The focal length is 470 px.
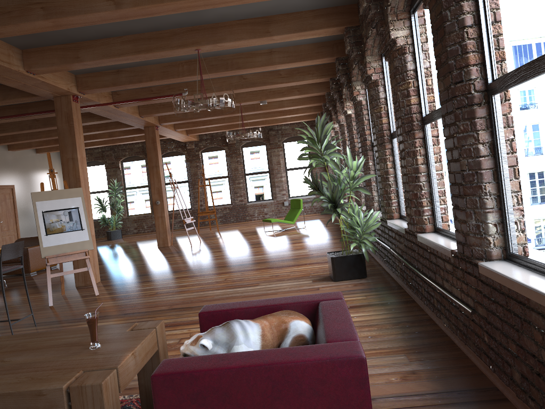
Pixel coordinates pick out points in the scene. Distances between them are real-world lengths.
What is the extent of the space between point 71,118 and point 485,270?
6769 mm

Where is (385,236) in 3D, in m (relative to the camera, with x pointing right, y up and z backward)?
(1.44, -0.69, -6.02)

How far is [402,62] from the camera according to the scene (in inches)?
170

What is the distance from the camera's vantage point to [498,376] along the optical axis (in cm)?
270

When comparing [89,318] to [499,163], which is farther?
[499,163]

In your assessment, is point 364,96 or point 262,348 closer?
point 262,348

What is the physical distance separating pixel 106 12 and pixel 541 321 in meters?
4.36

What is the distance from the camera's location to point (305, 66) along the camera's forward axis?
882cm

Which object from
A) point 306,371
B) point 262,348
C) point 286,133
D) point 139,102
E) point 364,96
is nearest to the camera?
point 306,371

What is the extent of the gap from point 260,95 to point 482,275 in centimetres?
810

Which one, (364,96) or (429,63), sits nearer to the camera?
(429,63)

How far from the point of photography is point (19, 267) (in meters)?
5.25

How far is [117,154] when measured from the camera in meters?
16.9

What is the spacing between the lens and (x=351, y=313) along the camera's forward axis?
4.41 metres

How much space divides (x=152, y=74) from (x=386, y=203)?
13.8 feet

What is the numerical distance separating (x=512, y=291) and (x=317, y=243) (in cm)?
702

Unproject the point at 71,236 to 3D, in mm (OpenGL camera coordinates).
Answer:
(-2885, -766, -6753)

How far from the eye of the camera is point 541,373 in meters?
2.18

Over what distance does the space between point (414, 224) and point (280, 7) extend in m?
3.06

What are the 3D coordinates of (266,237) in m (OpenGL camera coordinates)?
(-0.15, -1.33, -11.52)

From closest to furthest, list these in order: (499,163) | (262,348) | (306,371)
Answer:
1. (306,371)
2. (262,348)
3. (499,163)

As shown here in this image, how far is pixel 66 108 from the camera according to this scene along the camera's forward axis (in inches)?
298

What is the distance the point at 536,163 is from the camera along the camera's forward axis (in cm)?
234
